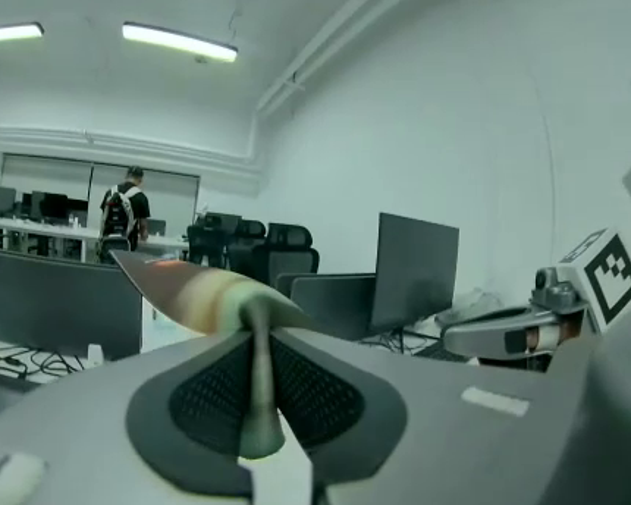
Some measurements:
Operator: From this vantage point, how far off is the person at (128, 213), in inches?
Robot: around 61.5 in
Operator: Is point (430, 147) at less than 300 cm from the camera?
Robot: yep
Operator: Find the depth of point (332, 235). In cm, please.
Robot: around 218.9 cm
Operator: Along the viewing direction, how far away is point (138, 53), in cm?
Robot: around 157.7 cm
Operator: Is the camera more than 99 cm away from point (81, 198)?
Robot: yep
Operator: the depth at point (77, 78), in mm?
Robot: around 1359 mm
